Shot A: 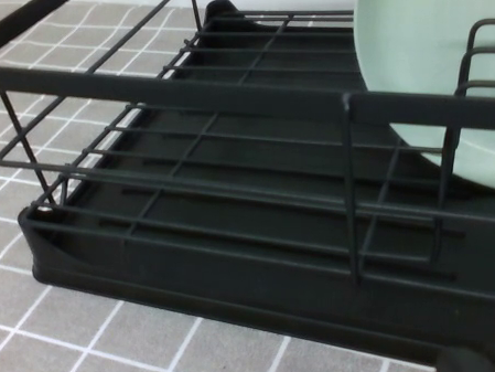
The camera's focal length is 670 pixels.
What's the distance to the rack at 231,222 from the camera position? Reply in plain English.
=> The distance between the lens and the rack at 231,222 is 14.7in.
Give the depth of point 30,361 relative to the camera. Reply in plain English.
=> Along the camera's viewing axis, point 30,361 is 13.3in out.
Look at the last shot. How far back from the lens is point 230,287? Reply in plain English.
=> The estimated depth of point 230,287 from the camera is 13.0in.
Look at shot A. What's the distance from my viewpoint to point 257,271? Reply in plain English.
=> Point 257,271 sits 13.1in from the camera.
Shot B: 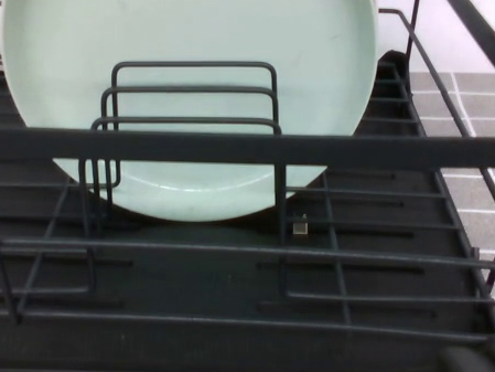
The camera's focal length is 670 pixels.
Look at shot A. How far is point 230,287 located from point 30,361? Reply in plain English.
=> Straight-line distance, point 230,287 to point 30,361: 4.4in.
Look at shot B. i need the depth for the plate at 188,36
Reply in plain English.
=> The range from the camera to the plate at 188,36 is 14.0in.
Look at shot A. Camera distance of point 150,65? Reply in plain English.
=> Seen from the camera, point 150,65 lies at a depth of 21.8in.
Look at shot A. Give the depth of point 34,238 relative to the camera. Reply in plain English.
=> Looking through the camera, point 34,238 is about 14.4in away.
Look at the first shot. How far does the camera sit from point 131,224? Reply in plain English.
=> By my estimate, point 131,224 is 15.0in from the camera.
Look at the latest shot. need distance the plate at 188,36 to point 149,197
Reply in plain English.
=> The plate at 188,36 and point 149,197 are 3.6in apart.
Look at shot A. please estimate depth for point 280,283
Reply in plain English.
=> Point 280,283 appears at a camera distance of 12.8in.
